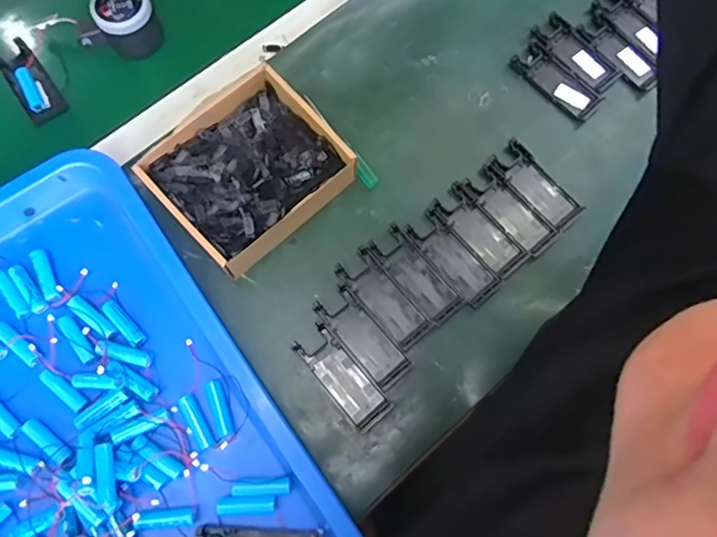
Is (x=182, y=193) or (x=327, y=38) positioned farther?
(x=327, y=38)

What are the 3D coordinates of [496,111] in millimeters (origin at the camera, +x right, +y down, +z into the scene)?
(148, -169, 593)

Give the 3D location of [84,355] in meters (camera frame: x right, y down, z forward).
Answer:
(-0.244, 0.078, 0.491)

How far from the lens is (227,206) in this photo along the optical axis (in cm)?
51.3

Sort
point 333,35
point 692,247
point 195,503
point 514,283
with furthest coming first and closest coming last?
point 333,35, point 514,283, point 195,503, point 692,247

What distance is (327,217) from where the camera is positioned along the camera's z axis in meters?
0.56

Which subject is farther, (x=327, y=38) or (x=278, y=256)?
(x=327, y=38)

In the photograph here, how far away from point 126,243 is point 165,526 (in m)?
0.26

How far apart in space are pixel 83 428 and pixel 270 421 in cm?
16.2

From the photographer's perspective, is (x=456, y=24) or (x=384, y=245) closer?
(x=384, y=245)

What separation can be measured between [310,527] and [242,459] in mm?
81

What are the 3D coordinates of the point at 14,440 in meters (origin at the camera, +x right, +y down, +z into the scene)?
(-0.297, 0.148, 0.477)

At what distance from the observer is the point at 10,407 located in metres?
0.49

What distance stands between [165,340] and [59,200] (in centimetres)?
17.4

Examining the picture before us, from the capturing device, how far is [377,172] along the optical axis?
0.56m

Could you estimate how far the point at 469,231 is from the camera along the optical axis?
54.8 centimetres

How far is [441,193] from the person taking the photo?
55.9 centimetres

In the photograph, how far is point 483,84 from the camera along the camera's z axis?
23.56 inches

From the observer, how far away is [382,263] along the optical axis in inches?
21.13

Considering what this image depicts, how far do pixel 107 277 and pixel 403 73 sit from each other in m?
0.37

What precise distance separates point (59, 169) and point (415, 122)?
0.35 m

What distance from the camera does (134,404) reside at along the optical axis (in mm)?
482

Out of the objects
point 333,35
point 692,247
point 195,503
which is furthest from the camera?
point 333,35
